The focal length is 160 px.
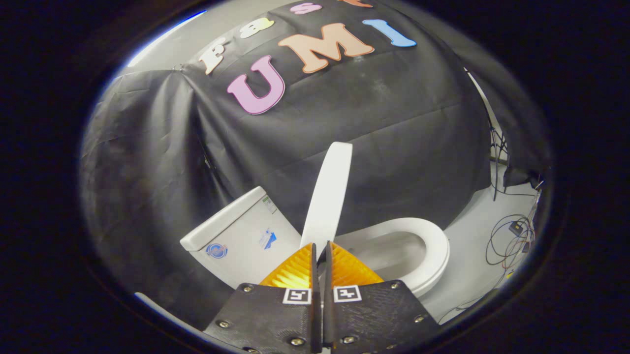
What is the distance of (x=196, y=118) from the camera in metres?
0.670

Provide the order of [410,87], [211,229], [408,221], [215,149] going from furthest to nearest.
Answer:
[215,149], [410,87], [408,221], [211,229]

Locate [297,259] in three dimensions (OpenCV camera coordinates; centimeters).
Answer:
(-1.7, 6.8, 11.2)

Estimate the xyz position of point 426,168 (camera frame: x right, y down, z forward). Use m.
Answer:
(0.463, -0.072, 0.585)

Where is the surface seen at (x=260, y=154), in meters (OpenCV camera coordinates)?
(-0.298, -0.170, 0.764)

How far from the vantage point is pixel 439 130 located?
0.505m

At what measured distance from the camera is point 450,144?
512 mm

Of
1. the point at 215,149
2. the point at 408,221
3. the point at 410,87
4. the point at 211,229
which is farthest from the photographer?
the point at 215,149

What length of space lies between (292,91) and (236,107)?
33.7cm

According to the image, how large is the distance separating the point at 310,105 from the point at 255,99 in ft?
0.997

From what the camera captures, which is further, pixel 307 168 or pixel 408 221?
pixel 307 168

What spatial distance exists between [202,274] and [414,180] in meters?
1.024

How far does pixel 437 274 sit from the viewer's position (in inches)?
8.54

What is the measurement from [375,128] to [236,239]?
0.650m

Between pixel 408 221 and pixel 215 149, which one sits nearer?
pixel 408 221

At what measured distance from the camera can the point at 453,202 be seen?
0.597m

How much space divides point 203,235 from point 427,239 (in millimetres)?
525

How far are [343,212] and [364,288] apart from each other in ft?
2.327

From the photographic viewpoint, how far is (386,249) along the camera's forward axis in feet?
1.436

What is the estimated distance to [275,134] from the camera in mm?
710

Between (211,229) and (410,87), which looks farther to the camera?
(410,87)

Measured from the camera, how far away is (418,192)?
0.633 m

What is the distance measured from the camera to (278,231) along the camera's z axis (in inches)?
19.10
